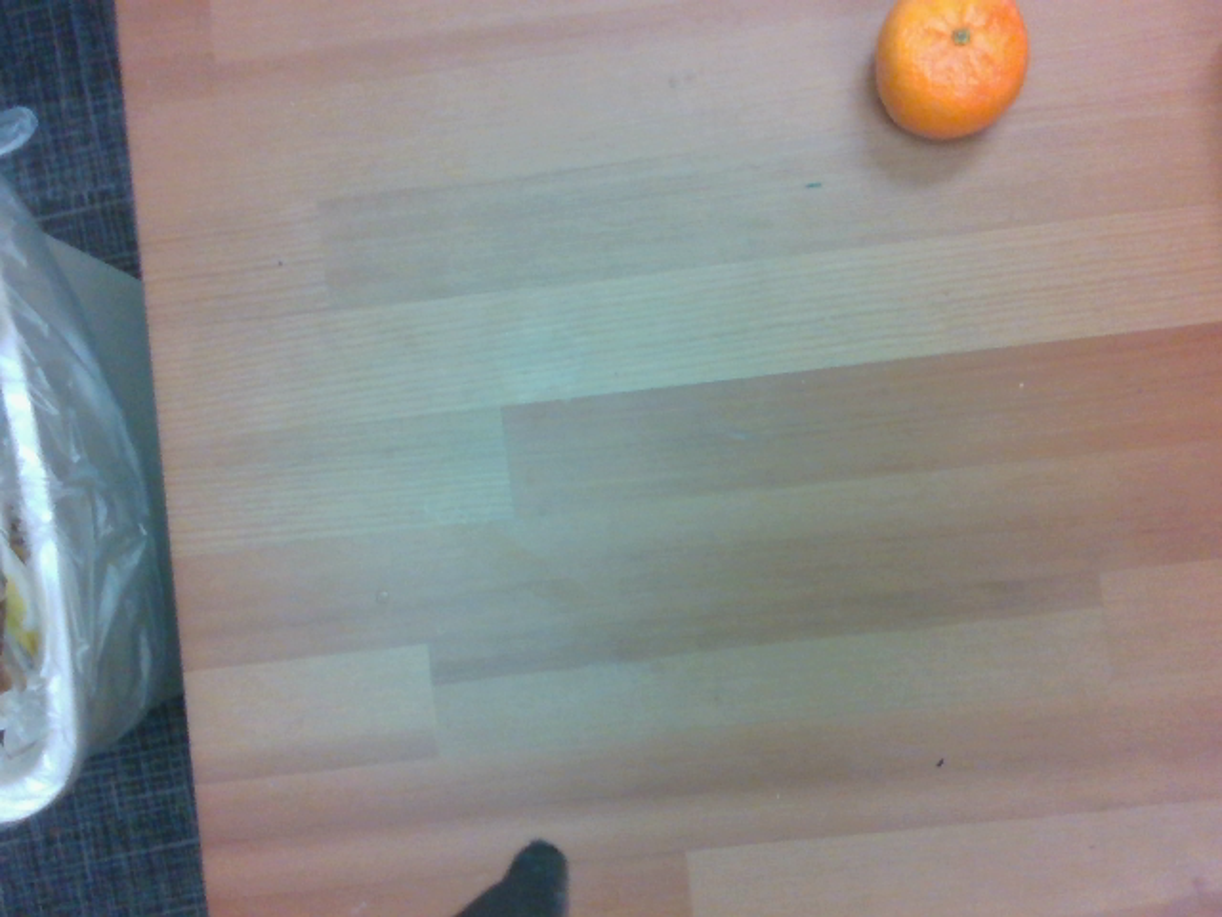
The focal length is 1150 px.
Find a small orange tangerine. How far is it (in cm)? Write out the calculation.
Pixel: (951, 63)
Opposite edges: (873, 70), (1026, 70)
Apparent size = 1026 - 873 = 153 px
True size ≈ 5.6 cm
Distance = focal length · true size / apparent size = 1150 · 5.6 / 153 = 42.1 cm
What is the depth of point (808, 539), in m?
0.469
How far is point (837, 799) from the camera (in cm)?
46.6
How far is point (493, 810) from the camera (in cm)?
47.0
